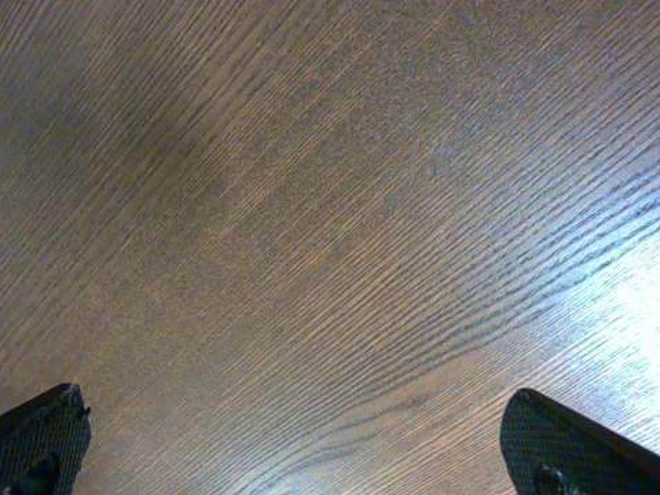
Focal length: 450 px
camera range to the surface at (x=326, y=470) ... 10 in.
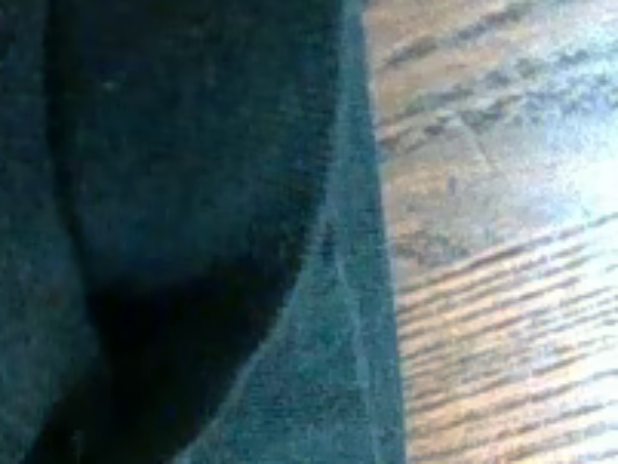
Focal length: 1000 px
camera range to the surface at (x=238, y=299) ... 4 in.
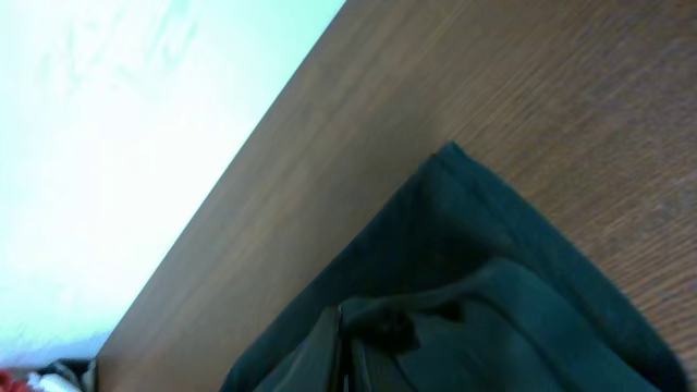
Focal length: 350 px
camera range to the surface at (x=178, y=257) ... 21 in.
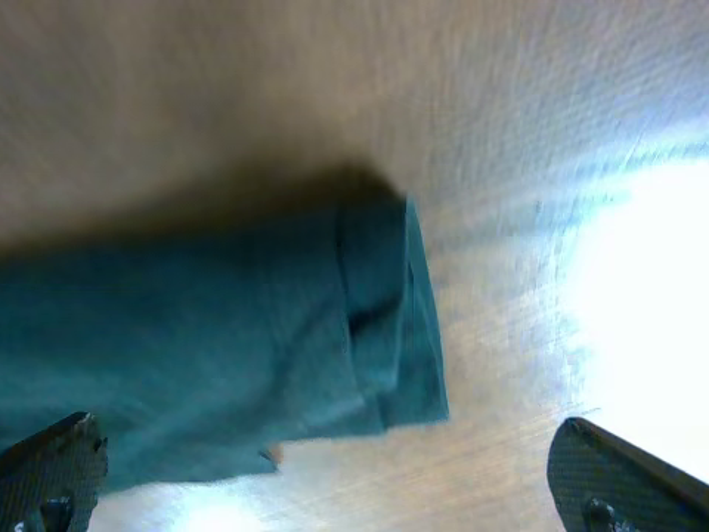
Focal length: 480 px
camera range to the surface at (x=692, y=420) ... 7 in.
